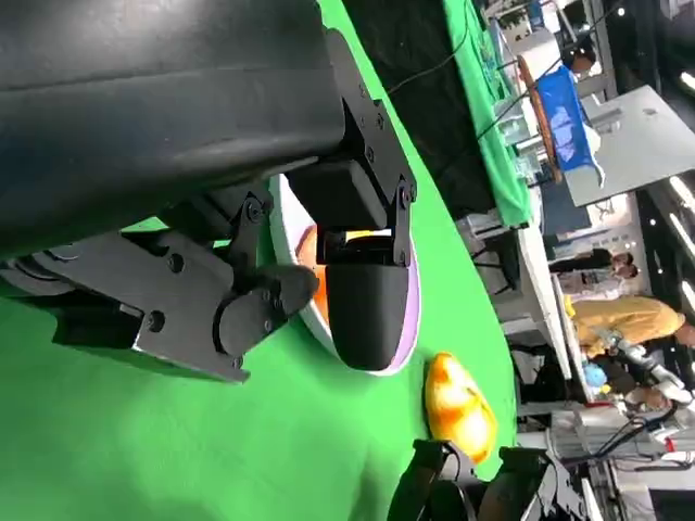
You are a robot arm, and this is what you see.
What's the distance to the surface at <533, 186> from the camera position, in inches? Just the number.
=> 46.0
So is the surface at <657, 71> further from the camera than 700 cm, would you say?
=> No.
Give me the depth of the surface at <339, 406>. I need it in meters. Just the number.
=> 0.278
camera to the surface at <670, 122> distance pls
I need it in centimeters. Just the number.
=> 132.4
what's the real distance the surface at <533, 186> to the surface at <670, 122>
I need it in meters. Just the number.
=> 0.573
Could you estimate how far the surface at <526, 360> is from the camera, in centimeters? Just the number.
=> 395.0
